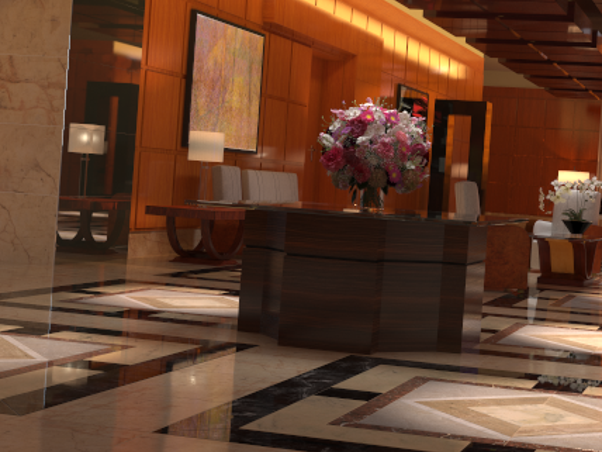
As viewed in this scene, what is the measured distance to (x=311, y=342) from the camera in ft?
21.9

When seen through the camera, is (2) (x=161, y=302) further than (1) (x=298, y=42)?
No

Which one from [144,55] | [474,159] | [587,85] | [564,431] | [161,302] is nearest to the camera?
[564,431]

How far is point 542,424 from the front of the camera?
489cm

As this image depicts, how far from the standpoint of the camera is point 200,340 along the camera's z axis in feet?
22.3

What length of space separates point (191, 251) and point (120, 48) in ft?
6.81

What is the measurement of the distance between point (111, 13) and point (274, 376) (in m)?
6.60

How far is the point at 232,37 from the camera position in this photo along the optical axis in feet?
46.5

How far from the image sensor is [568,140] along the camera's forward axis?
33.4 metres

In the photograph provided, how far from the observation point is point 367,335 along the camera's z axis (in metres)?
6.57

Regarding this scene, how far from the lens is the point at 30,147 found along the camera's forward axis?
11.1 meters

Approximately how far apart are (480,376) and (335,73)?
12693 millimetres

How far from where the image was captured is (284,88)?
1600 centimetres

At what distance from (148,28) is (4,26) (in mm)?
1682

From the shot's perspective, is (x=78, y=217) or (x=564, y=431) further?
(x=78, y=217)

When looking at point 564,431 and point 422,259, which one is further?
point 422,259

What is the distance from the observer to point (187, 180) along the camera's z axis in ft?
44.3

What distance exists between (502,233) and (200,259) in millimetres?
3045

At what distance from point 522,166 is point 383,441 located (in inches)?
1185

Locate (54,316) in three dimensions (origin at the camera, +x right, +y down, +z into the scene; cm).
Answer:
(-143, 52, 748)

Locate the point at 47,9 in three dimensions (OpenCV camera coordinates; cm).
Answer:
(-218, -188, 1099)

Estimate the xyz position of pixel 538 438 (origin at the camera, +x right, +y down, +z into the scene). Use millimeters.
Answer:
(882, 791, 4608)

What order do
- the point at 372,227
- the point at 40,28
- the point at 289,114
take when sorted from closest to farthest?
the point at 372,227 → the point at 40,28 → the point at 289,114
